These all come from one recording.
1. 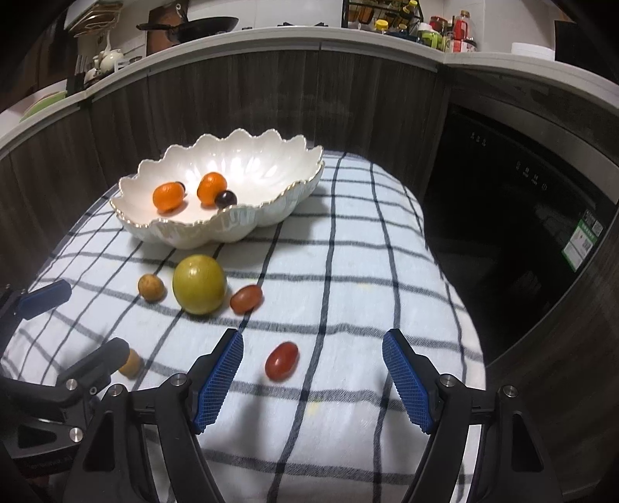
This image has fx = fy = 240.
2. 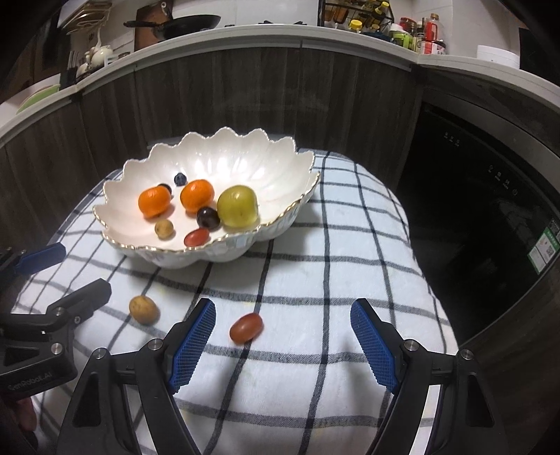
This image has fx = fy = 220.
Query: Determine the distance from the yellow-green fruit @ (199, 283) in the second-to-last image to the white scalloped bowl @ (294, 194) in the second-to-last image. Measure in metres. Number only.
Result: 0.117
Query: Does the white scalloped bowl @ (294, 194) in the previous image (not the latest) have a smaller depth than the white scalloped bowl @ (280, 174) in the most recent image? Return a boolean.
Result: True
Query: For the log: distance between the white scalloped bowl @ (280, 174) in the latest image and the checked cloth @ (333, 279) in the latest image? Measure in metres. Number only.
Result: 0.172
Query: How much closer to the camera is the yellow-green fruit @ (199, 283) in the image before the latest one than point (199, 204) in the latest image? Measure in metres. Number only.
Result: 0.082
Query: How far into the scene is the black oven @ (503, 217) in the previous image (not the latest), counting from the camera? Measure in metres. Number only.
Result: 0.369
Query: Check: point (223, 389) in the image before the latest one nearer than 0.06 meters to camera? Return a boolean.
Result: False
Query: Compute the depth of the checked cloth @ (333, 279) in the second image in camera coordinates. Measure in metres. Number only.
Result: 0.204
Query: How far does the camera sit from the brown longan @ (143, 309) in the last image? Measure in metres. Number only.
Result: 0.151
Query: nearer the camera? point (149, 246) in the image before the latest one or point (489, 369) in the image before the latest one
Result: point (149, 246) in the image before the latest one
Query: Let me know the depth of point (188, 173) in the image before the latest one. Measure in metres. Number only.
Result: 0.342
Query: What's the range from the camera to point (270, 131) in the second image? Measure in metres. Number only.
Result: 0.654
